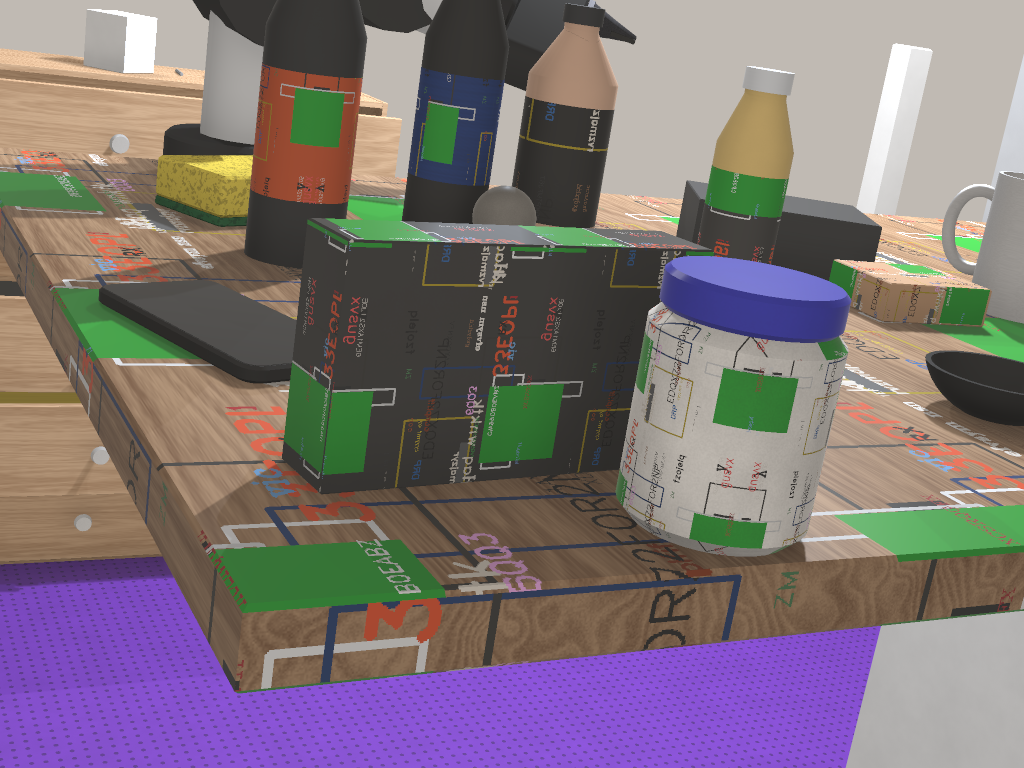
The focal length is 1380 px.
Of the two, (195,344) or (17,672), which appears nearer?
(195,344)

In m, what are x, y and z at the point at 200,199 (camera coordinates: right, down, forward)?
(-0.208, -0.123, 0.917)

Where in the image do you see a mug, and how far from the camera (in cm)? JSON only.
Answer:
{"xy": [996, 244], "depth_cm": 101.3}

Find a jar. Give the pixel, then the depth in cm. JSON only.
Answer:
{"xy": [733, 405], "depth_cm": 47.3}

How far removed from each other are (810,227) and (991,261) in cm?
13.4

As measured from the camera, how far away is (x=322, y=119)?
0.804 metres

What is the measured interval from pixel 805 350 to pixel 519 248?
0.360 feet

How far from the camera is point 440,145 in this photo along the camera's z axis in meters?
0.967

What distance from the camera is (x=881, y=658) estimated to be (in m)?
1.718

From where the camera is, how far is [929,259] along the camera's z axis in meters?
1.234

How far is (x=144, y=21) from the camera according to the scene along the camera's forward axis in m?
2.084

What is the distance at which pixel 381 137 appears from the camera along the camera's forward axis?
2136mm

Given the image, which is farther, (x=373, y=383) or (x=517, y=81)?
(x=517, y=81)

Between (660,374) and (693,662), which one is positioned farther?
(693,662)

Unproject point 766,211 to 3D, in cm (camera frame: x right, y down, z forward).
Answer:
(15.6, -10.6, 84.5)

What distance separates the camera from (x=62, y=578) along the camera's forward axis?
86.08 inches

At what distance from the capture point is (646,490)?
1.630ft

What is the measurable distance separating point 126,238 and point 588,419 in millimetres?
404

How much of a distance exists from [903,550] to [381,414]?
20.6cm
